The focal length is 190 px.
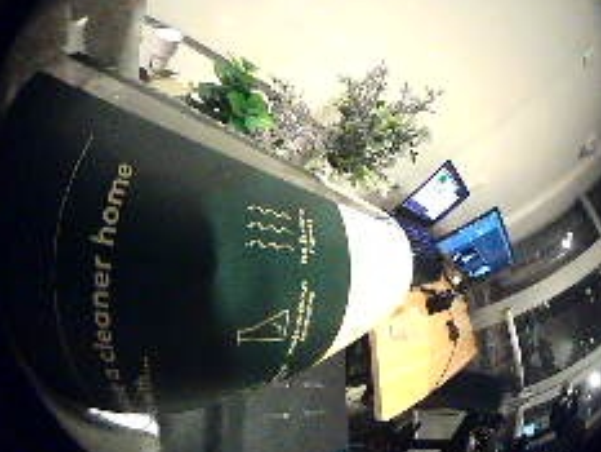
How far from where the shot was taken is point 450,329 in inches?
30.80

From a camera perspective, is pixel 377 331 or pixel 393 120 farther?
pixel 377 331

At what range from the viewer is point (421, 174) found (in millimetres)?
653

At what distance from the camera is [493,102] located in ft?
1.117

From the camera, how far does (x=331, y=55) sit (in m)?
0.374

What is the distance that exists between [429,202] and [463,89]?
0.403m

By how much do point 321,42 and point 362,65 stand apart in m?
0.127

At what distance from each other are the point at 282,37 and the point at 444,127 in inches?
23.19

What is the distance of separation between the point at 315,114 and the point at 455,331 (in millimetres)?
1228

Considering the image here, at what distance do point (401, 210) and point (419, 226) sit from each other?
17.0cm

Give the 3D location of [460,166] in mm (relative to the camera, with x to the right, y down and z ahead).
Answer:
(628, -217, 570)

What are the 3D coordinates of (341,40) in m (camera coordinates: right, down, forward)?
(0.088, -0.467, 0.339)

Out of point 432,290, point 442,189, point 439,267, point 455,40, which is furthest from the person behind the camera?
point 432,290

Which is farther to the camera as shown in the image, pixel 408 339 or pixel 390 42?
pixel 408 339

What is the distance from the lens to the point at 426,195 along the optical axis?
53.2 cm

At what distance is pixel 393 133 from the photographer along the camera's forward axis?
0.327m

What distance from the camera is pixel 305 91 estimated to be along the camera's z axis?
46.5 cm

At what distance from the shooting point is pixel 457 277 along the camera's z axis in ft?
3.433

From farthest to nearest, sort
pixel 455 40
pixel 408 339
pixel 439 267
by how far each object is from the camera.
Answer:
pixel 439 267 → pixel 408 339 → pixel 455 40

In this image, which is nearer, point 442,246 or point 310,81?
point 310,81

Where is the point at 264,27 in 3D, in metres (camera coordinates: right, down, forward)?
(-0.118, -0.494, 0.329)

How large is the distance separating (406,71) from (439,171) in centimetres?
31.1

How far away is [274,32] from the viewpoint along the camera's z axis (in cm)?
34.1
